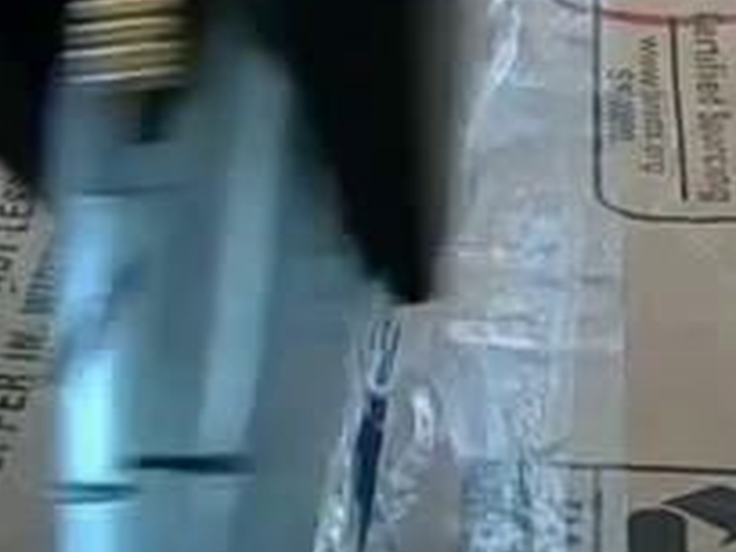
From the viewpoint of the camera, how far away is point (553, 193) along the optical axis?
0.520 feet

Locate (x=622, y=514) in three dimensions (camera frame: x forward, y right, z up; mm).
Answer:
(121, 27, -25)

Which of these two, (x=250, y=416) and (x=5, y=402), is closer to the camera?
(x=250, y=416)

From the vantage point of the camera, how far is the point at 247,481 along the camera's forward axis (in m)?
0.08

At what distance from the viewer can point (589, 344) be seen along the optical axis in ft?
0.46

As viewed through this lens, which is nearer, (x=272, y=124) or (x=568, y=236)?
(x=272, y=124)

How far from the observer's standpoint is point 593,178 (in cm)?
16.0

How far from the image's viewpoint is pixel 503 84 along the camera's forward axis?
17.6 centimetres

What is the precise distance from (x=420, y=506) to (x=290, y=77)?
5.7 cm

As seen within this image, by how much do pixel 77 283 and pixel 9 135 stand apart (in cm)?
1.7

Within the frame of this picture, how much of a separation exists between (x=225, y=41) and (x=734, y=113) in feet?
0.34

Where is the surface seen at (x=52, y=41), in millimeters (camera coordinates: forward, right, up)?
(88, -22, 16)

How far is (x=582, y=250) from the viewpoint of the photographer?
0.15 meters

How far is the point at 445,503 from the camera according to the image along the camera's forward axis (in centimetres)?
12.4

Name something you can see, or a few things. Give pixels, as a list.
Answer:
- clear tape [467,460]

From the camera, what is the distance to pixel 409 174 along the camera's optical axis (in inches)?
3.47

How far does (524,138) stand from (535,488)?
0.06 m
